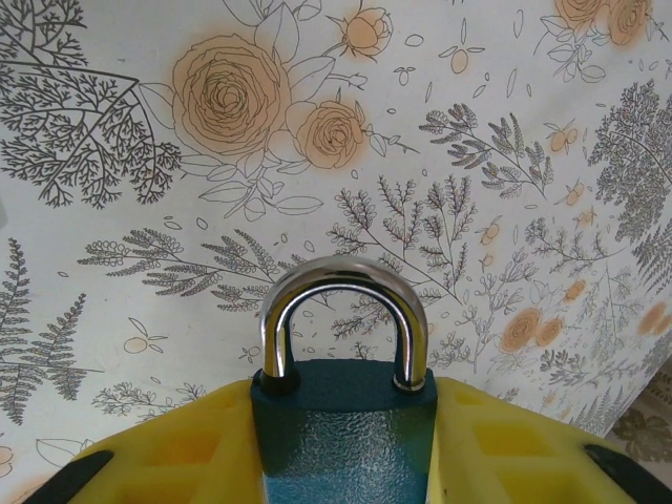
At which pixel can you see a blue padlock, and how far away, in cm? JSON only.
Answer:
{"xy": [344, 420], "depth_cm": 7.7}

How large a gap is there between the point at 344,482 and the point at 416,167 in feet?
0.461

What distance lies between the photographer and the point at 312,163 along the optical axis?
164 millimetres

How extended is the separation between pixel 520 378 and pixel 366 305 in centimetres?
19.9

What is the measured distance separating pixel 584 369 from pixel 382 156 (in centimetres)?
34.3

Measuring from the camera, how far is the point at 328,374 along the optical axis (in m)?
0.087

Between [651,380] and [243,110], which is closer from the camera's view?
[243,110]

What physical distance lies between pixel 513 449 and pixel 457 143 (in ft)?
0.497

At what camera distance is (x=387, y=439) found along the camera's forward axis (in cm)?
7.9

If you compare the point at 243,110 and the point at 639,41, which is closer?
the point at 243,110

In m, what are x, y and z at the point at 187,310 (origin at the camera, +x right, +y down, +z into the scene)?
(-0.063, 0.024, 0.168)

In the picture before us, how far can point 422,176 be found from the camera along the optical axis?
193mm

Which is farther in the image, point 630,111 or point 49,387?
point 630,111

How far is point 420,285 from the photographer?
0.227 meters

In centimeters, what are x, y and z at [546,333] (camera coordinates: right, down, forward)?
(16.4, 6.4, 32.3)

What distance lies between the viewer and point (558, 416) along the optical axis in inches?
16.49

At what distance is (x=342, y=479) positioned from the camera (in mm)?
83

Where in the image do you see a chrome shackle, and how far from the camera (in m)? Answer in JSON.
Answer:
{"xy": [342, 282], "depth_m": 0.074}

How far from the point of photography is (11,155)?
0.118 metres
